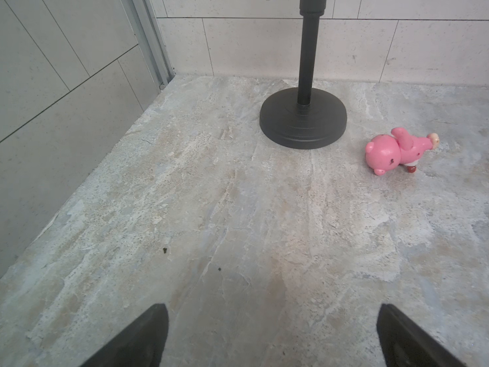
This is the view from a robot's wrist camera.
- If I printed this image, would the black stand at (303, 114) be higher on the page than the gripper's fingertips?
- Yes.
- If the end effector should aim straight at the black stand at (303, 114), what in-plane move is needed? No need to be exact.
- 4 cm to the right; 4 cm up.
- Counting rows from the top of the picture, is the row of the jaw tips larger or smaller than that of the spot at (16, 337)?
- Smaller.
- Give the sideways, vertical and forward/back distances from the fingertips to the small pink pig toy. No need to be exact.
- 11 cm to the right; 2 cm up; 14 cm forward.
